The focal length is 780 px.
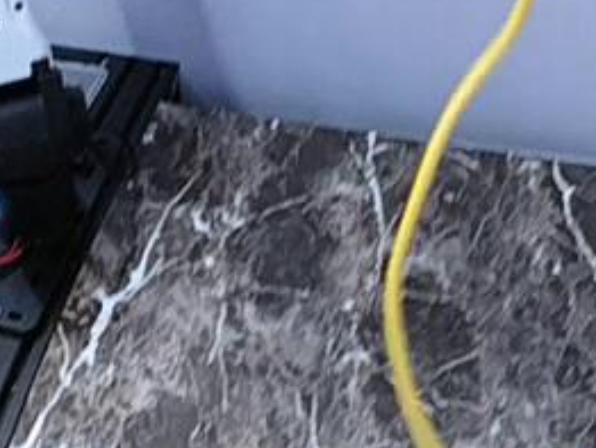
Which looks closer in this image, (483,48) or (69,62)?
(483,48)

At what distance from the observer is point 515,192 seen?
0.624 m

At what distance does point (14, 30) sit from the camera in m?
0.434

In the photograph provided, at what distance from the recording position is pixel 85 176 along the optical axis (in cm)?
60.8

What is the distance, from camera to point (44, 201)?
0.517 meters

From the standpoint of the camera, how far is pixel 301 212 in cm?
60.0

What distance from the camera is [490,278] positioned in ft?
1.838

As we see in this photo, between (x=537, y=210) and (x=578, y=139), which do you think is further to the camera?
(x=578, y=139)

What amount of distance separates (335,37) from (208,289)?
0.257 m

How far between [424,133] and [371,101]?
0.058 metres

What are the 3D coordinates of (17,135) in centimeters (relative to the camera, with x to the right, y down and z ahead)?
(-17.2, -4.9, 45.3)

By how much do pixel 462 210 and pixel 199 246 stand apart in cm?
20.7

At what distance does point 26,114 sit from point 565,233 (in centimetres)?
40.8

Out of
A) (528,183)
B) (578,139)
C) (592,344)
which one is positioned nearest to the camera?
(592,344)

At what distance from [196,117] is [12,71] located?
0.243m

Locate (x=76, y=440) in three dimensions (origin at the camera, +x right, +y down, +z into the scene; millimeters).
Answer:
(-140, 135, 464)

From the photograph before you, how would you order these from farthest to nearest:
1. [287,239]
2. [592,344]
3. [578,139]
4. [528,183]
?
[578,139]
[528,183]
[287,239]
[592,344]

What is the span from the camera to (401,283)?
0.549m

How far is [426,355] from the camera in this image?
1.687ft

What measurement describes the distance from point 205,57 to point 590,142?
37.0 cm

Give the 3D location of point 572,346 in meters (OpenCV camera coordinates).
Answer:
(0.188, 0.089, 0.517)

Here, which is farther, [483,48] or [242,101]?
[242,101]

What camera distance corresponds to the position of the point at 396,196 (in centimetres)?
61.5
